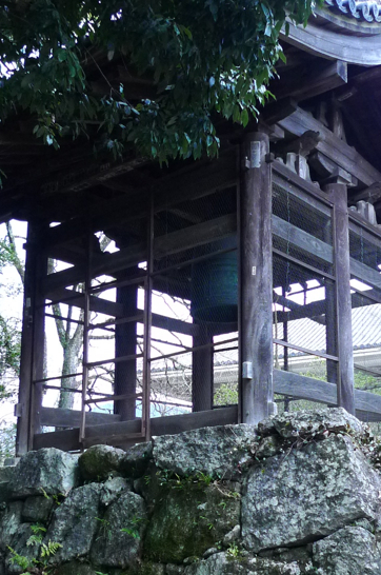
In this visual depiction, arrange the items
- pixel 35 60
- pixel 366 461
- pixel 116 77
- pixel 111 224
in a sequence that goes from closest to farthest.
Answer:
pixel 366 461 → pixel 35 60 → pixel 116 77 → pixel 111 224

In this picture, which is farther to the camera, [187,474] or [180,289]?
[180,289]

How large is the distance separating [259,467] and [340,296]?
3618mm

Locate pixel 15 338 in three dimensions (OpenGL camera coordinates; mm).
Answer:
(-3143, -926, -13448)

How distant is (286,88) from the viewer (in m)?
6.31

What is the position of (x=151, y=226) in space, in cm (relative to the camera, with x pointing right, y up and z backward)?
(-37, 57, -719)

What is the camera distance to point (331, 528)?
345 centimetres

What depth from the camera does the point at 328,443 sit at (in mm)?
3640

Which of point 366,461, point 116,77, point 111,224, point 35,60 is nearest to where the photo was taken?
point 366,461

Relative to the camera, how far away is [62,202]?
27.1 ft

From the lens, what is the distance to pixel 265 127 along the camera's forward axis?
254 inches

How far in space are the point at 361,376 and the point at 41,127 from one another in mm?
7915

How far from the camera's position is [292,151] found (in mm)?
6835

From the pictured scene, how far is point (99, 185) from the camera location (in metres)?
7.96

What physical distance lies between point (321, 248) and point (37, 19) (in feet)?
12.1

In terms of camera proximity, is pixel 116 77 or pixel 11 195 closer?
pixel 116 77

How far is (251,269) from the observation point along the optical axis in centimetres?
618

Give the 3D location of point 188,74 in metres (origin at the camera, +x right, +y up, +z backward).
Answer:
(-0.01, 1.28, -4.59)

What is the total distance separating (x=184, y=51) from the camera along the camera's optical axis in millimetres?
4450

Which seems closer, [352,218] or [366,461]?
[366,461]

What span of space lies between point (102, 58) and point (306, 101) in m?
2.28

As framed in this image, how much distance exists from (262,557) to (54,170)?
16.9 feet

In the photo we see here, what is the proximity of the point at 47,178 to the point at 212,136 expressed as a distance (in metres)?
3.27
